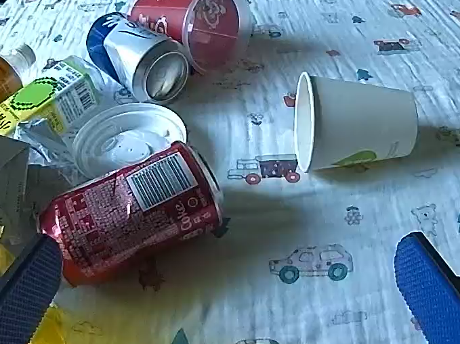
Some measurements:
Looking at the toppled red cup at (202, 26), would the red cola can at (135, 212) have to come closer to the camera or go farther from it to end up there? farther
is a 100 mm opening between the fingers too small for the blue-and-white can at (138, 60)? no
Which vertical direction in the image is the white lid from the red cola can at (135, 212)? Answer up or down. up
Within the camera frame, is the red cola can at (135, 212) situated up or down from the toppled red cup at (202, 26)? down
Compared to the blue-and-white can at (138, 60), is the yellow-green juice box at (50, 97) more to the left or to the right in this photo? left
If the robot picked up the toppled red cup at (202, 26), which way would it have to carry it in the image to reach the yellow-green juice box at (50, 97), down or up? down
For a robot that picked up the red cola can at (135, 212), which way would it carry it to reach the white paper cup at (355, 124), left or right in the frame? right
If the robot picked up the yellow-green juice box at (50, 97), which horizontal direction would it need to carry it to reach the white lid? right
